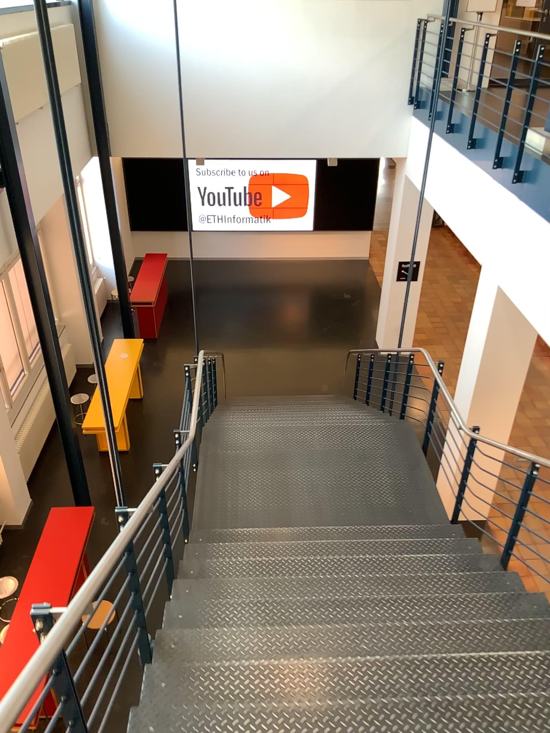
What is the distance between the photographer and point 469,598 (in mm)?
3488

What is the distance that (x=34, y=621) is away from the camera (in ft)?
4.91

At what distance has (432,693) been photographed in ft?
8.28

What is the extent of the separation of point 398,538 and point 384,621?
1383 millimetres

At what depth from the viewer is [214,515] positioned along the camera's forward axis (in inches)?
196

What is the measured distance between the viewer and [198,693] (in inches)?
102

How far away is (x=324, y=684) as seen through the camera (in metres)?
2.59

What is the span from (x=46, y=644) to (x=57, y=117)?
1496 mm

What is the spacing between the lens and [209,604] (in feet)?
11.1

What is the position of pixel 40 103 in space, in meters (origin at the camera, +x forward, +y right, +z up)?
(1.84, -0.71, 0.77)

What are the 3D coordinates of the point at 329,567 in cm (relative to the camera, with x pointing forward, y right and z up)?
(394, 36, -135)

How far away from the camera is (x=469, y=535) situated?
4.64 metres

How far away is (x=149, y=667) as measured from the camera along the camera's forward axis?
107 inches

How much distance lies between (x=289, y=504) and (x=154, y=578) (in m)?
1.83

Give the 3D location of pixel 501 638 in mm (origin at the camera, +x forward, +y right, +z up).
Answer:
(3000, 1120, -1379)
